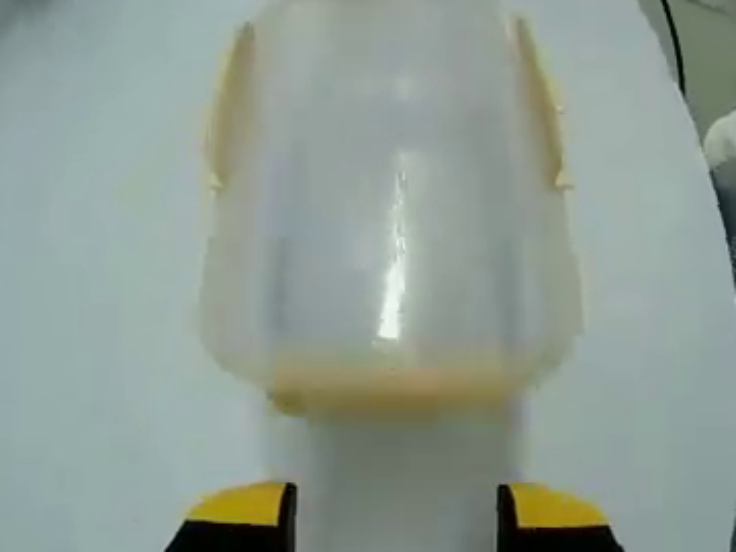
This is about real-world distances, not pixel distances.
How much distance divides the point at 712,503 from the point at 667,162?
19.2 cm

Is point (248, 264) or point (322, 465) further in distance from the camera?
point (248, 264)

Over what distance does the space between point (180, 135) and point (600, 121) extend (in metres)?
0.240

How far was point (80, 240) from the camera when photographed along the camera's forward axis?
0.210 m

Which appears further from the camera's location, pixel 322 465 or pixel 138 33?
pixel 138 33

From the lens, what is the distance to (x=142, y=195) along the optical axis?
21.4cm

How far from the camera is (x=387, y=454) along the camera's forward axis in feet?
0.552

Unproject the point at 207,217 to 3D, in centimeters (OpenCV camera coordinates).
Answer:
(-8.1, -2.9, 20.6)

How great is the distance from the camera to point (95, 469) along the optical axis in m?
0.172

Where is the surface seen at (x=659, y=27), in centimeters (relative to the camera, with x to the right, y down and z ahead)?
(112.9, -100.2, 121.0)

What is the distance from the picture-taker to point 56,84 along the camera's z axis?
0.258 metres

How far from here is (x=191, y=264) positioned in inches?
7.85

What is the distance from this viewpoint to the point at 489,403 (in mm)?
171

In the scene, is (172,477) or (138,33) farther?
(138,33)

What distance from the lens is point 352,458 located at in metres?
0.169

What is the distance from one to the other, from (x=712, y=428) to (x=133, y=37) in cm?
45.4

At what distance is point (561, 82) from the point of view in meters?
0.219

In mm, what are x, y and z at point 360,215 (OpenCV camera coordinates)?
(-4, -28, 200)

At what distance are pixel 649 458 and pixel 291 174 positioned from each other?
22.2cm

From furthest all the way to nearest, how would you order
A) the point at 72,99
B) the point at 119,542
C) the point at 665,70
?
the point at 72,99, the point at 665,70, the point at 119,542

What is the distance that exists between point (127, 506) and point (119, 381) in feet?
0.205

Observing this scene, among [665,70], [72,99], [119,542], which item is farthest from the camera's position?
[72,99]

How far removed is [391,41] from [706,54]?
1808mm
